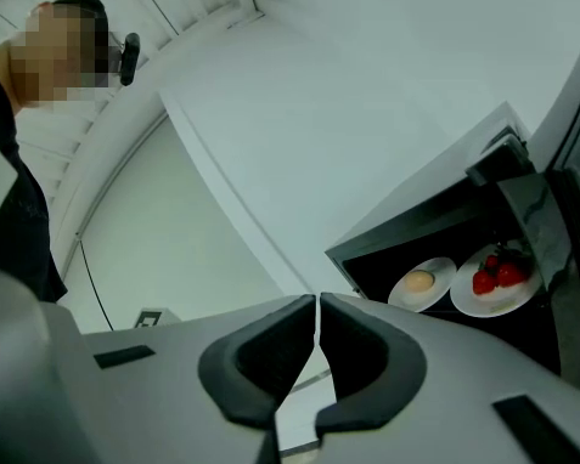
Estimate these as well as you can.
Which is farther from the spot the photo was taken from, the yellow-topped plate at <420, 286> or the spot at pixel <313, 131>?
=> The spot at pixel <313, 131>, by depth.
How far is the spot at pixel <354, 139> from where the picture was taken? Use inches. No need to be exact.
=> I'd say 30 in.
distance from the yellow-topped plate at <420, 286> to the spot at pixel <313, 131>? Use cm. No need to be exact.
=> ~81 cm
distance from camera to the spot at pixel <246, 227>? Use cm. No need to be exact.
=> About 88 cm.
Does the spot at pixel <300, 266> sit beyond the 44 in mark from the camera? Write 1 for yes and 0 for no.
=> 0
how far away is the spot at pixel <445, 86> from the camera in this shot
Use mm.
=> Close to 431 mm.
